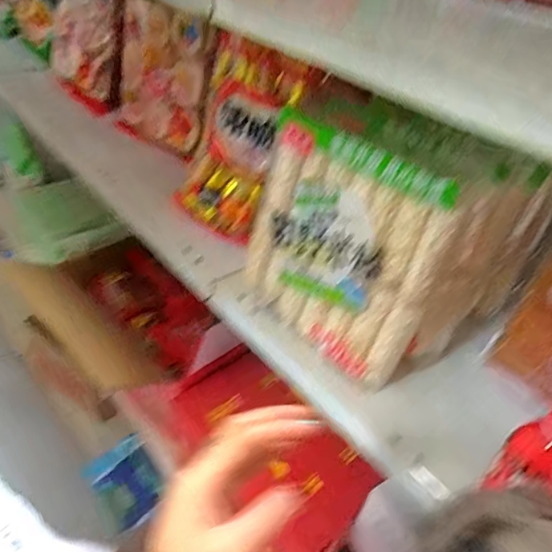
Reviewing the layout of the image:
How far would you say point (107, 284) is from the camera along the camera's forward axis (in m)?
1.132

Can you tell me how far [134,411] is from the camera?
58.01 inches

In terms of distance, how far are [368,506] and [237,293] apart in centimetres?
35.7

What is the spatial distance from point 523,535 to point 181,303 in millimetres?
891

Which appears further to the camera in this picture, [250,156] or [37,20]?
[37,20]

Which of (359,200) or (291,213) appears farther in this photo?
(291,213)

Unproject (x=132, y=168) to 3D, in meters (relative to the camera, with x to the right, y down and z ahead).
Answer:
(-0.417, -0.314, 1.451)

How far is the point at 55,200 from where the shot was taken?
1512mm

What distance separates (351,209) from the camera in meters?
0.505

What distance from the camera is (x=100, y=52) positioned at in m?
1.035

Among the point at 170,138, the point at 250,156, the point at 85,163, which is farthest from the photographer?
the point at 85,163

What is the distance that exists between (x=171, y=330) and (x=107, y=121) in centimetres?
55.3

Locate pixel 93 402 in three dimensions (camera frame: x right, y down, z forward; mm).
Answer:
(-564, 391, 1538)

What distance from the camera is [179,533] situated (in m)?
0.271

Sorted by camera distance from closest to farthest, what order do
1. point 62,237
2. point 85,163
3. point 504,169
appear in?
1. point 504,169
2. point 62,237
3. point 85,163

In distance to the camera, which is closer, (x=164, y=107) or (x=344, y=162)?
(x=344, y=162)

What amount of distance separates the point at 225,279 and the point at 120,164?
89.6cm

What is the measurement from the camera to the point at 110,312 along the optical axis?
43.52 inches

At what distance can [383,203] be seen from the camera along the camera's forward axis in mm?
478

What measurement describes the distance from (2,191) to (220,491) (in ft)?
5.486

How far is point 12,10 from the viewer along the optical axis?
1321 mm

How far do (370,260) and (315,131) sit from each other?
0.468 ft

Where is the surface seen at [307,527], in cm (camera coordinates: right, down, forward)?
(4.7, 37.1, 73.5)
